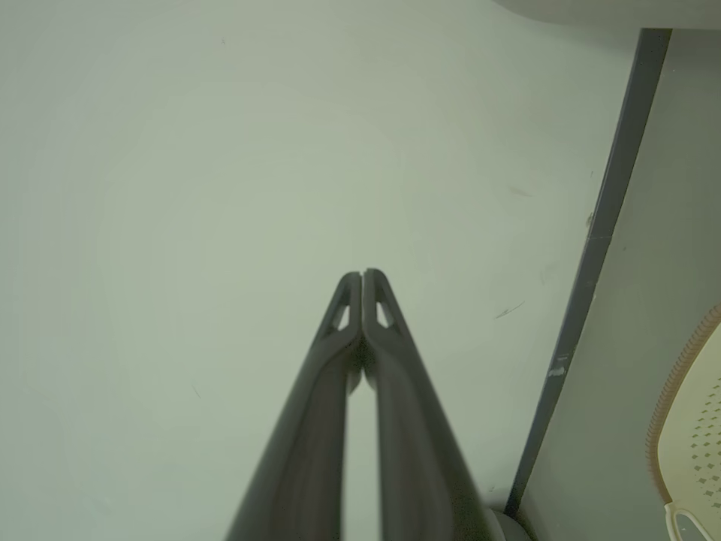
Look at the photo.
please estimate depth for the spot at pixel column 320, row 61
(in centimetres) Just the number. 44
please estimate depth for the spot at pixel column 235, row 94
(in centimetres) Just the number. 44
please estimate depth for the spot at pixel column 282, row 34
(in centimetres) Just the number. 42
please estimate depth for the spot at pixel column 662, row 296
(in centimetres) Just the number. 55
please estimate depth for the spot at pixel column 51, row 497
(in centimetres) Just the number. 89
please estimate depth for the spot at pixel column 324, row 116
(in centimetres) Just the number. 48
